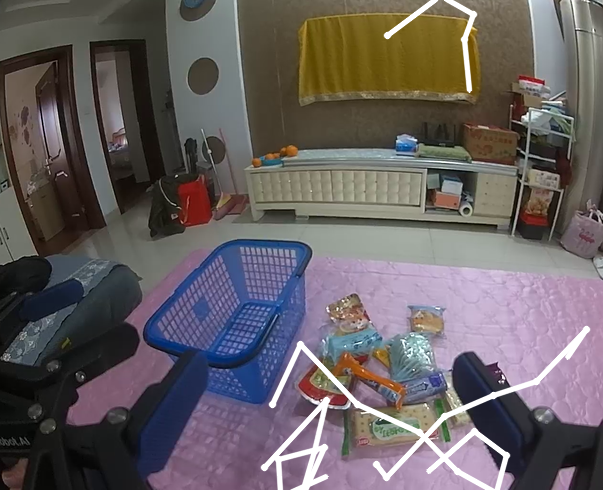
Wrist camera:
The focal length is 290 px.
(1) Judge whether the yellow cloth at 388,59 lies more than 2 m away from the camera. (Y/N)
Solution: N.
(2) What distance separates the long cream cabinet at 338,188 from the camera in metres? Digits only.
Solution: 1.7
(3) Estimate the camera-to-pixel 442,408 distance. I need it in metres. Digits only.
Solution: 0.3
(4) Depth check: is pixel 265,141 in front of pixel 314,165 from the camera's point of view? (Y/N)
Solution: N.
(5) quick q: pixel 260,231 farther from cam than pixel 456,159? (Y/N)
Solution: Y.
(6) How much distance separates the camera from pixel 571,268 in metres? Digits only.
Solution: 1.1
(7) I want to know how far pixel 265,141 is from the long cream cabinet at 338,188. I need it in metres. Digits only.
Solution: 0.8
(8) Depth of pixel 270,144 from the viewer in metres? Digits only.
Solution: 2.1
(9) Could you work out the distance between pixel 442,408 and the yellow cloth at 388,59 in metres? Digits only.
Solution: 1.8
